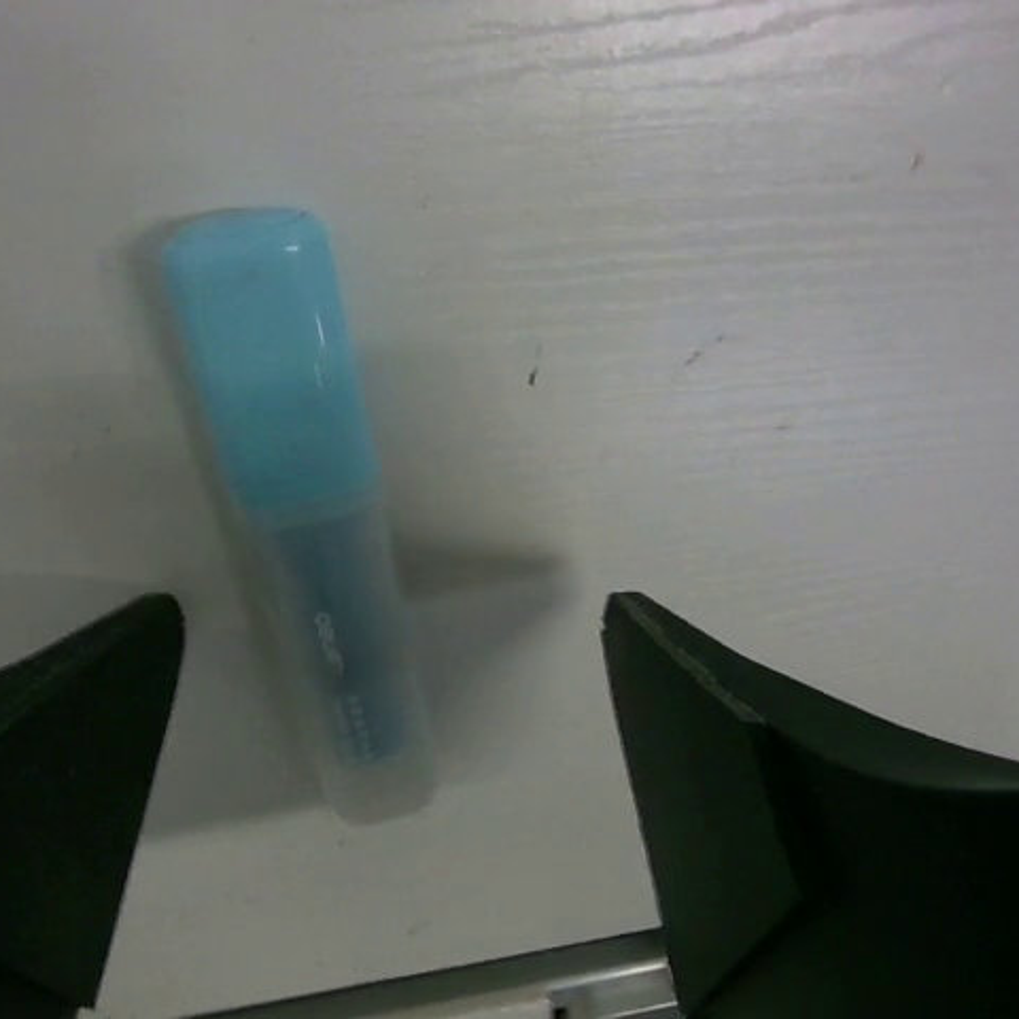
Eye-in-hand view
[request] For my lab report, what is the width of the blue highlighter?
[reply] 2.3cm.
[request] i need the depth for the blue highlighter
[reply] 11.7cm.
